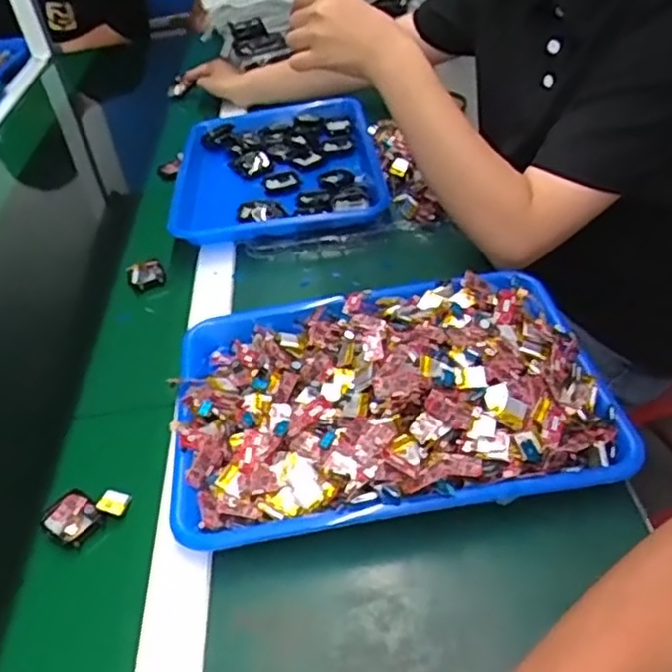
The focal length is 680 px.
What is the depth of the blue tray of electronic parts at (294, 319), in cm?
54.5
